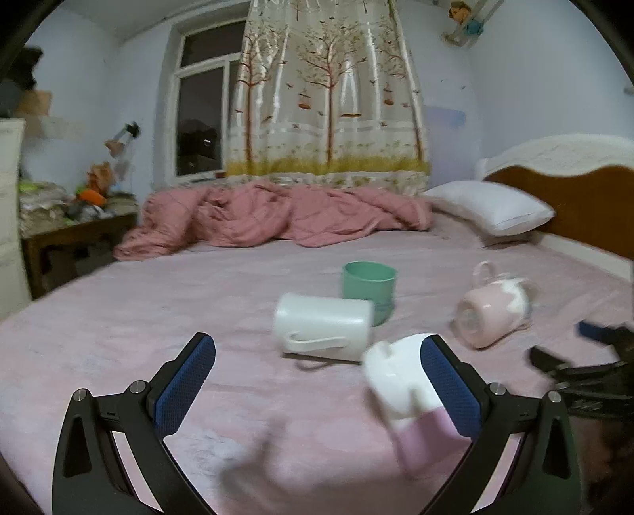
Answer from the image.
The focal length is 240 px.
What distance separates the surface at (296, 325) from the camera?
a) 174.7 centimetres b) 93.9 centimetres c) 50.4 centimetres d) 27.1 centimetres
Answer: d) 27.1 centimetres
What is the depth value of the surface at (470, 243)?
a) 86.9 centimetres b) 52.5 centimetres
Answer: a) 86.9 centimetres
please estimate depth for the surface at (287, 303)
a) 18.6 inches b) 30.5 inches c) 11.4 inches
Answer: c) 11.4 inches
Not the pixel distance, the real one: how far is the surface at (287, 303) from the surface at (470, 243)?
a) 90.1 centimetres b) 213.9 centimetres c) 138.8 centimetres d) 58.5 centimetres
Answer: a) 90.1 centimetres
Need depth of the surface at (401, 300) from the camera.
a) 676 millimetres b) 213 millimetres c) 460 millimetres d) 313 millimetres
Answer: c) 460 millimetres
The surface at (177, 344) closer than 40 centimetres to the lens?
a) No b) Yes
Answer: b) Yes
